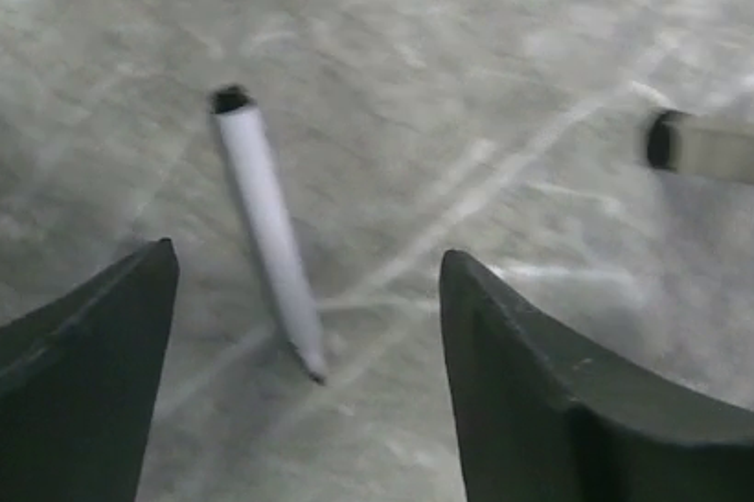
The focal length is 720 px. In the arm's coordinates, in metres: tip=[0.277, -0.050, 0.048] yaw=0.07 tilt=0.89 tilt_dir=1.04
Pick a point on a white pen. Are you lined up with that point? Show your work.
White pen: at (238, 118)
Going straight down, the gripper lands at: (223, 222)
Gap right in the picture ≈ 0.004 m
Gap up in the picture ≈ 0.027 m
Picture right, in the arm's axes = (cos(yaw), sin(yaw)) = (cos(0.07), sin(0.07)) = (0.998, 0.070)
Picture up, in the arm's axes = (-sin(yaw), cos(yaw)) = (-0.070, 0.998)
Move = gap right × picture right + gap up × picture up = 0.004 × (0.998, 0.070) + 0.027 × (-0.070, 0.998) = (0.002, 0.027) m
New position = tip + move = (0.277, -0.050) + (0.002, 0.027) = (0.279, -0.023) m
Distance to move = √(0.002² + 0.027²) = 0.027 m
Lined up (within 0.02 m)? 0.027 ≥ 0.02, so no
